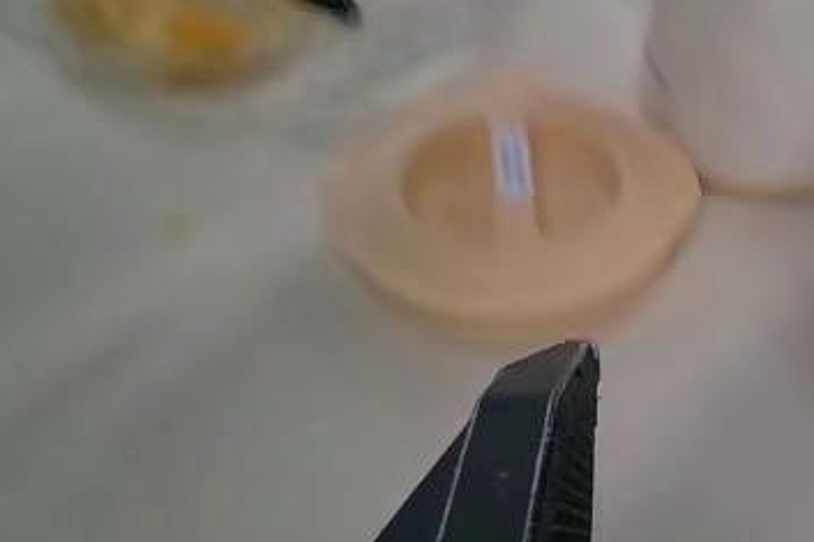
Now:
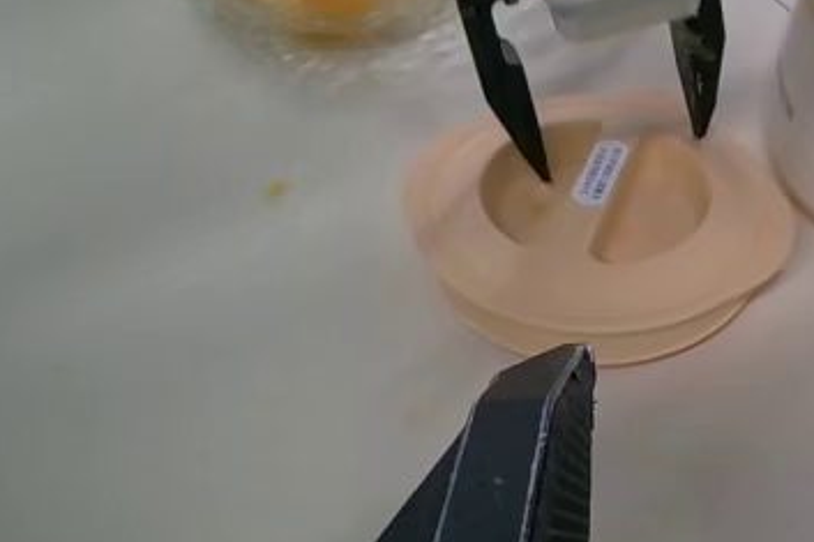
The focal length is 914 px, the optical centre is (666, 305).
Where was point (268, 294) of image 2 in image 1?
[184, 322]
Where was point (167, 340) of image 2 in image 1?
[86, 380]
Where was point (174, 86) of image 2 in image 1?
[49, 144]
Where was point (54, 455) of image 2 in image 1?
out of view
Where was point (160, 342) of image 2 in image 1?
[79, 383]
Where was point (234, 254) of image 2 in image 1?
[141, 291]
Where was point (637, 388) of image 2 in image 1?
hidden
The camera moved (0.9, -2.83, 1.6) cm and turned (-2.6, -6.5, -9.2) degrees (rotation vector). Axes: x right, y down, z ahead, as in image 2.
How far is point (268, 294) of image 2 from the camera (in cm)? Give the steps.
Match in image 1: (184, 322)
Lens distortion: small
With the camera's turn undone = (184, 322) rotated by (2.6, 6.5, 9.2) degrees = (315, 215)
Parallax in y = 215 − 294 = -79 px
Pixels from centre = 215 − 305 = -90 px
Depth = (focal length × move down − pixels from centre × move ahead) / parallax = (914 × (-2.83) − (-90) × 1.6) / (-79) = (-2586.62 − (-144)) / (-79) = -2442.62 / (-79) = 30.9 cm
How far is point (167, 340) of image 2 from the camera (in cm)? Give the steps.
Match in image 1: (86, 380)
Lens distortion: too large to triangulate
Depth by eye ≈ 29.4 cm
